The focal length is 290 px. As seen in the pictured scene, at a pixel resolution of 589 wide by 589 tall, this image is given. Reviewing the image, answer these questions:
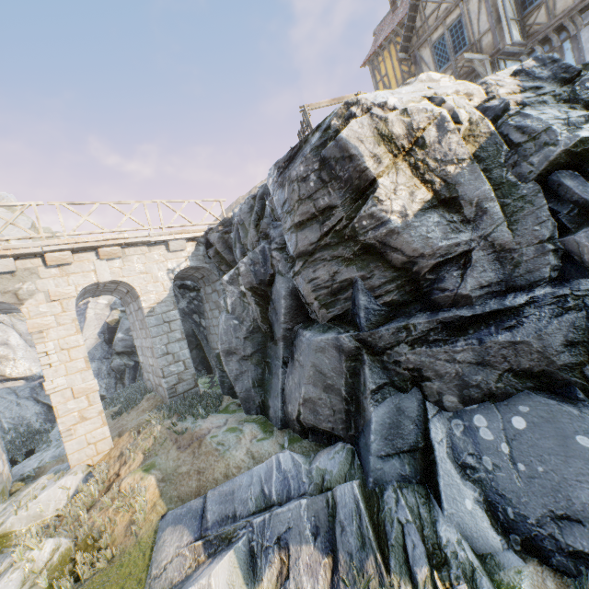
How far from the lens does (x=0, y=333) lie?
62.8 feet

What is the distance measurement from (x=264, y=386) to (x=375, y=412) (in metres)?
3.76

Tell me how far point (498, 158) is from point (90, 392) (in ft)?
39.1

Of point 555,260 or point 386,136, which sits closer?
point 555,260

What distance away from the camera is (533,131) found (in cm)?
476

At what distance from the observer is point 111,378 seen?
1967 centimetres

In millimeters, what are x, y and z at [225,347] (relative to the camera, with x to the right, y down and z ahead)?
(-2139, 1651, 9188)

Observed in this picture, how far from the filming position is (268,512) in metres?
5.06

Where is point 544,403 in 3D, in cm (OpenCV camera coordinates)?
(384, 168, 453)

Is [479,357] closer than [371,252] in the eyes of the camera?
Yes

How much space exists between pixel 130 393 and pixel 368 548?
50.1ft

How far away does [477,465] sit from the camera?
4727 millimetres

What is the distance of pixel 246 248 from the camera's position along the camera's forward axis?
9.30 m

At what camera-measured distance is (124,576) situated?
4980 mm

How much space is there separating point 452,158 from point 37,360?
25866 mm

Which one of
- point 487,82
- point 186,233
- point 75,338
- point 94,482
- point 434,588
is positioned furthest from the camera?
point 186,233

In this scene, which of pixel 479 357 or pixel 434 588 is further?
pixel 479 357

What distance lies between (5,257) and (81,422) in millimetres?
5261

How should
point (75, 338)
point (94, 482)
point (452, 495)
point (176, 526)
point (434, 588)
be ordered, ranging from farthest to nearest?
point (75, 338)
point (94, 482)
point (176, 526)
point (452, 495)
point (434, 588)

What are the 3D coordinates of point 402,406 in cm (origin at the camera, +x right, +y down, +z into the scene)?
(206, 213, 562)

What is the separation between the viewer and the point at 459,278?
17.2 feet

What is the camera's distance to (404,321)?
221 inches

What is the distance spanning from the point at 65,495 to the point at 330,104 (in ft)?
42.0
